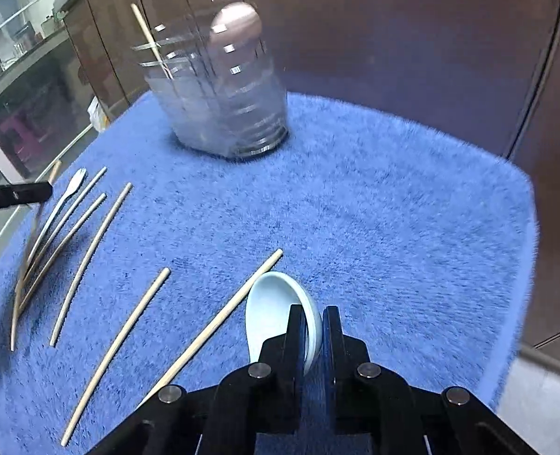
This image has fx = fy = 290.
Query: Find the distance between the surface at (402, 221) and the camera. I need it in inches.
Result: I'd say 8.0 inches.
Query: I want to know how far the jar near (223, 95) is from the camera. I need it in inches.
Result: I'd say 8.5 inches.
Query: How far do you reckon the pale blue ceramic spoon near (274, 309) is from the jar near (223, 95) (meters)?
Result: Straight line: 0.171 meters.
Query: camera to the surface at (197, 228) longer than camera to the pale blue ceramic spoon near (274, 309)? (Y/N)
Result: Y
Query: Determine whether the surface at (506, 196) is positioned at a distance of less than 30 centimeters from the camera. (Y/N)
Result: Y
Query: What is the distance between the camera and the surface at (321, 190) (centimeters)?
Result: Its depth is about 23.6 centimeters.
